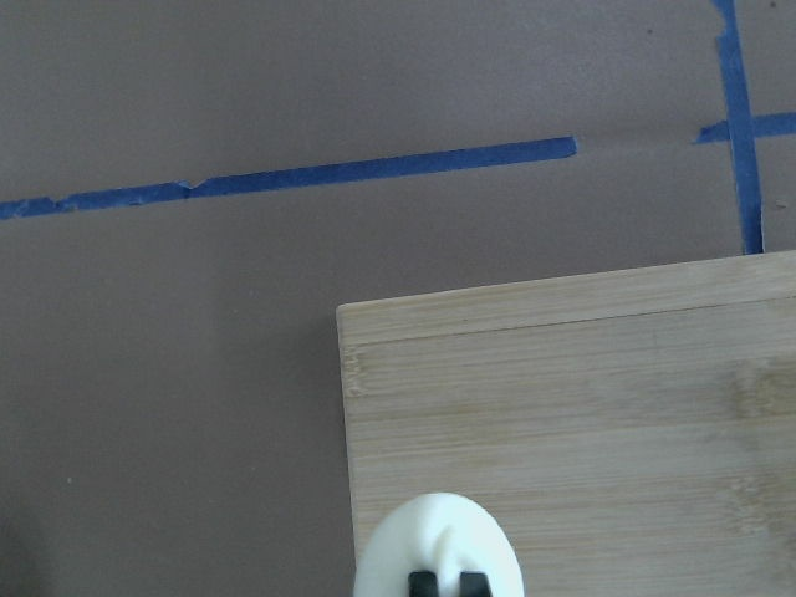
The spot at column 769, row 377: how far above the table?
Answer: approx. 0.7 in
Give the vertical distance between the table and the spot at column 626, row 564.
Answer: approx. 0.7 in
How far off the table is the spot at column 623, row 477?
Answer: approx. 0.7 in
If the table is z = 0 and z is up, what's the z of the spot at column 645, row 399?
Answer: approx. 0.7 in
